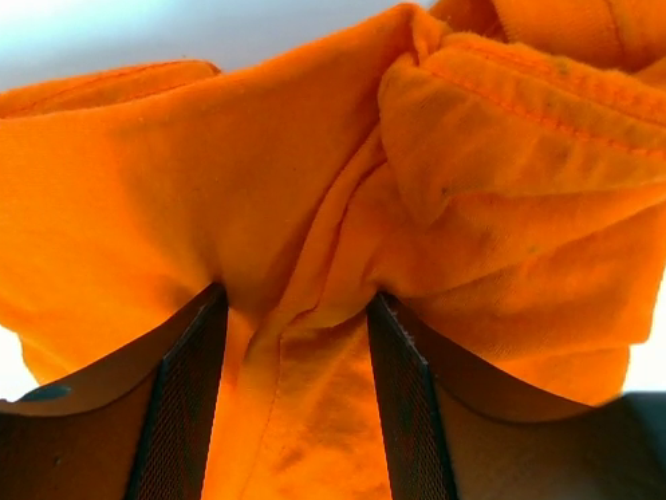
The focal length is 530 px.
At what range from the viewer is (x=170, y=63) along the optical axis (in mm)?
128

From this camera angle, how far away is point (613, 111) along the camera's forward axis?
106 mm

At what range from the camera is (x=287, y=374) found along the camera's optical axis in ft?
0.49

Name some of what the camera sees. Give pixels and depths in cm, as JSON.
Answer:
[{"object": "orange cloth", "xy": [276, 177], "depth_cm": 12.7}]

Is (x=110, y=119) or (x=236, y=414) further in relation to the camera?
(x=236, y=414)

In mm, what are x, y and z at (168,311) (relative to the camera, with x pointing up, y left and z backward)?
(-17, 46, -146)

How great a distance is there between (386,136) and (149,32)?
6.7cm

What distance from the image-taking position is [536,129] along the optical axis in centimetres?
11.0

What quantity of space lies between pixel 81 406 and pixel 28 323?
110mm

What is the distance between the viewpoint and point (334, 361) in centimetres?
15.1

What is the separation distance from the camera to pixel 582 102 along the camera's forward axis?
10.6cm

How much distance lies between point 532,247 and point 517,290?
0.01 m

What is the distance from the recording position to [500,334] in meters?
0.13

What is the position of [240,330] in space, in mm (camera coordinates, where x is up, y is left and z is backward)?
(-22, 26, -147)

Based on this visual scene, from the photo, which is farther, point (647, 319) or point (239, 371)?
point (239, 371)

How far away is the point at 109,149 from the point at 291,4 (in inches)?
2.19

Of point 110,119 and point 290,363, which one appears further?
point 290,363

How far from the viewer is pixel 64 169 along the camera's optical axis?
0.407 ft
